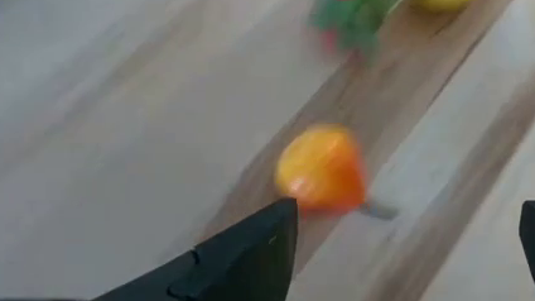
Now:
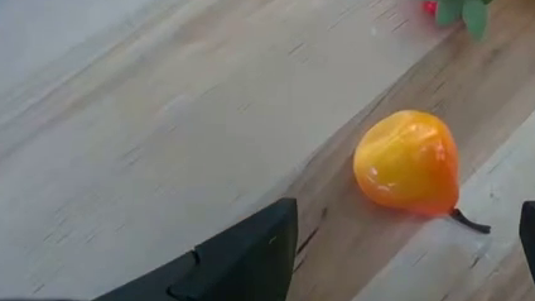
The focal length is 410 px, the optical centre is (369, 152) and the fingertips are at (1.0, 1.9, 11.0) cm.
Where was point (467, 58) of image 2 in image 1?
[367, 75]
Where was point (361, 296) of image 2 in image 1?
[298, 280]
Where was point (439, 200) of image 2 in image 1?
[350, 197]
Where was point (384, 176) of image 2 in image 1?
[302, 184]
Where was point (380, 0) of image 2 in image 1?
[287, 33]
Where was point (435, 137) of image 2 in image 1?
[340, 148]
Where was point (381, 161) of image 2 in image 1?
[299, 171]
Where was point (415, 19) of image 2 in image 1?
[319, 47]
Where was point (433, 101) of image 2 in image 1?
[342, 113]
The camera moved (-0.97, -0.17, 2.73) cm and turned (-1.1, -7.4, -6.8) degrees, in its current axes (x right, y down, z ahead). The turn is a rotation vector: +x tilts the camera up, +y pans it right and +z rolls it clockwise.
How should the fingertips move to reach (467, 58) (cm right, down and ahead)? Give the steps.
In image 1: (367, 75)
Lens distortion: small
With the camera's turn undone = (367, 75) rotated by (1.1, 7.4, 6.8) degrees = (430, 70)
Shift in x = 430 - 467 = -37 px
Pixels from centre = 430 - 369 = 61 px
Depth = (focal length * move right - pixels from centre * move ahead) / shift = (410 * (-0.97) - 61 * 2.73) / (-37) = (-397.7 - 166.53) / (-37) = -564.23 / (-37) = 15.2 cm
Right of the camera = (x - centre x) * depth / focal length = (467 - 369) * 15.2 / 410 = 3.6 cm
Down from the camera = (y - centre y) * depth / focal length = (58 - 152) * 15.2 / 410 = -3.5 cm
From the fingertips = (right, down, depth) - fingertips = (3.6, -3.5, 15.2) - (1.0, 1.9, 11.0) = (2.6, -5.4, 4.2) cm
Between the fingers? no
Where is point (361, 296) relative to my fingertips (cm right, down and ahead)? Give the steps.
In image 1: (298, 280)
Lens distortion: small
With the camera's turn undone = (298, 280) rotated by (1.1, 7.4, 6.8) degrees = (338, 263)
Shift in y = 263 - 296 = -33 px
Pixels from centre = 263 - 152 = 111 px
Depth = (focal length * move down - pixels from centre * move ahead) / shift = (410 * (-0.17) - 111 * 2.73) / (-33) = (-69.7 - 303.03) / (-33) = -372.73 / (-33) = 11.3 cm
Right of the camera = (x - centre x) * depth / focal length = (361 - 369) * 11.3 / 410 = -0.2 cm
Down from the camera = (y - centre y) * depth / focal length = (296 - 152) * 11.3 / 410 = 4.0 cm
From the fingertips = (right, down, depth) - fingertips = (-0.2, 4.0, 11.3) - (1.0, 1.9, 11.0) = (-1.2, 2.1, 0.3) cm
Between the fingers? no
